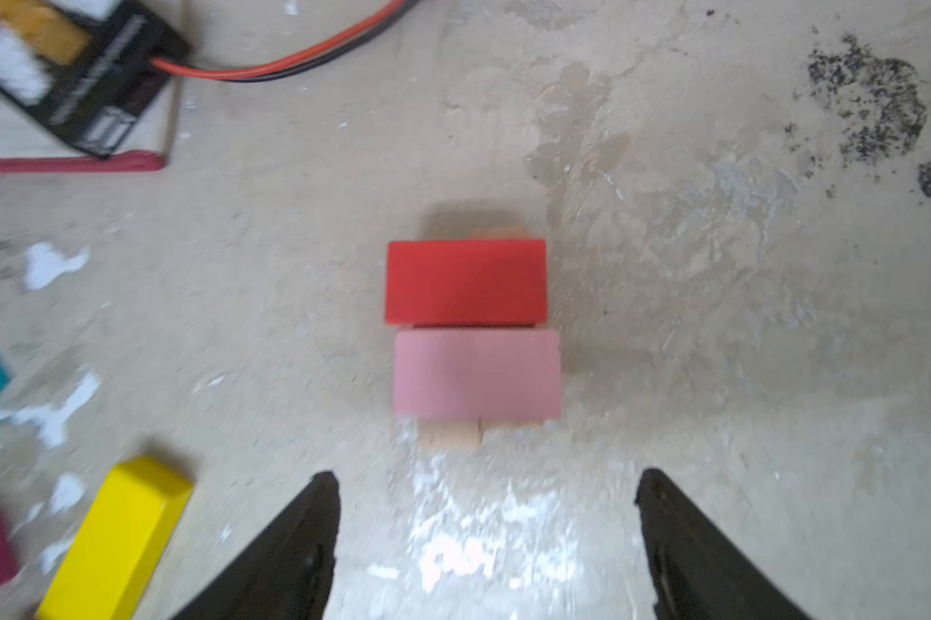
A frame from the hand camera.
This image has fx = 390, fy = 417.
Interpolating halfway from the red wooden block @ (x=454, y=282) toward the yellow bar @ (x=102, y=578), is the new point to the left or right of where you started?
Left.

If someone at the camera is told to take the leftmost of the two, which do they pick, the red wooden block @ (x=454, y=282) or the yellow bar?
The yellow bar.

